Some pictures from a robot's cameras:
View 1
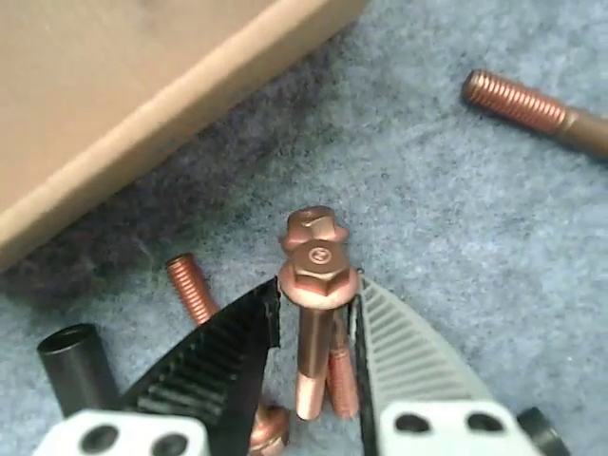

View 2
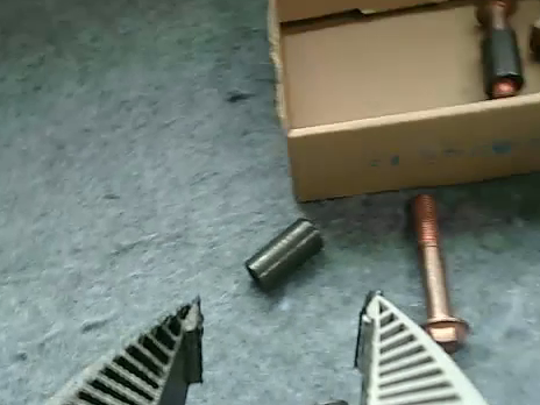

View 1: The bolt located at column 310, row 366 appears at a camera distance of 12.9cm.
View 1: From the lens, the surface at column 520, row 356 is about 14.8cm away.
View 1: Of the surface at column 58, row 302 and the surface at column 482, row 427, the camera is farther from the surface at column 58, row 302.
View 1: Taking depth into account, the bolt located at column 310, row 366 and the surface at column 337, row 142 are 6.8cm apart.
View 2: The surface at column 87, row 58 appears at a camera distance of 35.1cm.
